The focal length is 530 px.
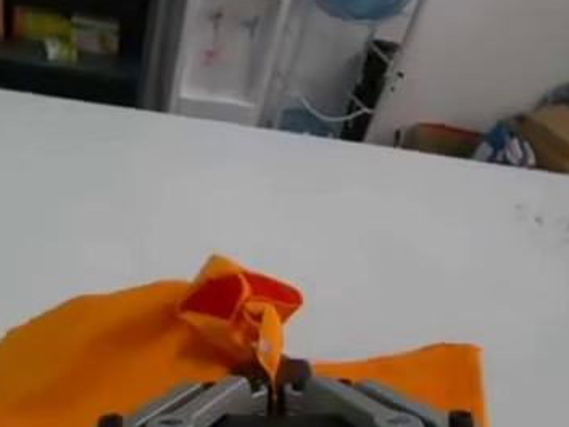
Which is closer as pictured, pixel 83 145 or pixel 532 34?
pixel 83 145

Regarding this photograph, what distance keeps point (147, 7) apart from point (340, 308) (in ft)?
4.896

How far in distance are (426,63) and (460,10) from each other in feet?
0.715

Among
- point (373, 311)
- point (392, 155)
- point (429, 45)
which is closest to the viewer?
point (373, 311)

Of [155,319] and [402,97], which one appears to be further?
[402,97]

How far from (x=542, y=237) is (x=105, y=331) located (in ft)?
1.887

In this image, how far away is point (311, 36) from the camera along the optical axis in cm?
194.7

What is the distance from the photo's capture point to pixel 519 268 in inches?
23.30

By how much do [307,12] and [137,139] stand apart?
4.344 ft

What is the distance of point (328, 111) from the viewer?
212.2 centimetres

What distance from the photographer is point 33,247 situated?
0.399 meters

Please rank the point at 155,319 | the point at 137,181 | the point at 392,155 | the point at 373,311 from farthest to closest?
the point at 392,155 > the point at 137,181 > the point at 373,311 > the point at 155,319

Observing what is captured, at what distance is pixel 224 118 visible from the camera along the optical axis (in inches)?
65.87

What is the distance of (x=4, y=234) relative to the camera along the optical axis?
1.314ft

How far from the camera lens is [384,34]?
2.049 metres

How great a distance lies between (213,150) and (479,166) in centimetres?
41.9

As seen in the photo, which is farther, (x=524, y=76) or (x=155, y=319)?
(x=524, y=76)

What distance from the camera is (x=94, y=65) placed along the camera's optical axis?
1.586m

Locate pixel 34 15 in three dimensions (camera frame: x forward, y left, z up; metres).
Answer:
(1.595, 0.770, 0.608)

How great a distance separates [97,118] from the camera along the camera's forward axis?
0.598 metres

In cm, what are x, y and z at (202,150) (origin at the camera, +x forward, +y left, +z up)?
(60.6, 9.5, 7.1)

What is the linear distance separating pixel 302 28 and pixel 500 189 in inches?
48.03

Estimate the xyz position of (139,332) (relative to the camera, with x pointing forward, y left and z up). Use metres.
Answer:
(0.276, 0.078, -0.064)
